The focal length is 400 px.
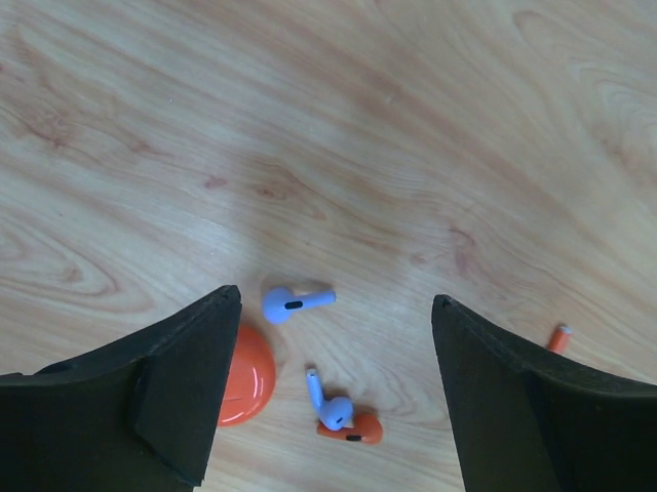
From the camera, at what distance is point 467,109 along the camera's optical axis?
167 millimetres

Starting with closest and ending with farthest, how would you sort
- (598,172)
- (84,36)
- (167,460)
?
(167,460), (84,36), (598,172)

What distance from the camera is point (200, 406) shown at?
0.361ft

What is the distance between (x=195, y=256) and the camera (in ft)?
0.587

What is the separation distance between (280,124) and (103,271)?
4.07 inches

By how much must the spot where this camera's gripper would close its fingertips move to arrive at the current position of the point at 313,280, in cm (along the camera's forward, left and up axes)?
(3.5, 0.9, 0.4)

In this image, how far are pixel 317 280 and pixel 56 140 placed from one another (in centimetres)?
12.4

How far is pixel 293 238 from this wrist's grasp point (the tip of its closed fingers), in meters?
0.042

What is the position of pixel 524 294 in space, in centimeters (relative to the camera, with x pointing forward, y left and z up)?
(19.1, -9.1, -2.2)

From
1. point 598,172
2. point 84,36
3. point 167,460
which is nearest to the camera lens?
point 167,460

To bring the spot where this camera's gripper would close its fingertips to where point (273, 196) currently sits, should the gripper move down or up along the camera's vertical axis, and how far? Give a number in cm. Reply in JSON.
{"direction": "up", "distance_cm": 4.1}

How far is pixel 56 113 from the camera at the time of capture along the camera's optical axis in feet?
0.526

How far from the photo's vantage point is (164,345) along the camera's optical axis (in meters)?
0.089

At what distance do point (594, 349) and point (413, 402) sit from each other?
3.78 inches

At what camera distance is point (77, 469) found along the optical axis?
6.3 cm

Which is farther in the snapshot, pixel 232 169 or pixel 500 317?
pixel 500 317

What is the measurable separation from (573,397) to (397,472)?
18.7 cm

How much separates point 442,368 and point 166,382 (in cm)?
8.5

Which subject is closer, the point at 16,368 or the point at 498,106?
the point at 498,106

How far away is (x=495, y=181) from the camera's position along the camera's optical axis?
175mm

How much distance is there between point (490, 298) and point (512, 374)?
0.390ft

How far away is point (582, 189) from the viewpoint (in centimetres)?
17.8

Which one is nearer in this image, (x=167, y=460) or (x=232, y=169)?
(x=167, y=460)

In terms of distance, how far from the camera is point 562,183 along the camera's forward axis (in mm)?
177

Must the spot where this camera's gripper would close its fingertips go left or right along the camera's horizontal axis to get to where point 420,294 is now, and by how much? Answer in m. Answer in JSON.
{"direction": "right", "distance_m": 0.041}

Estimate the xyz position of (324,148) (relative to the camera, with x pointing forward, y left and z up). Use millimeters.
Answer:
(169, 4, 43)

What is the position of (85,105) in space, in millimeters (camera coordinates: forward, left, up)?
(160, 100, 58)
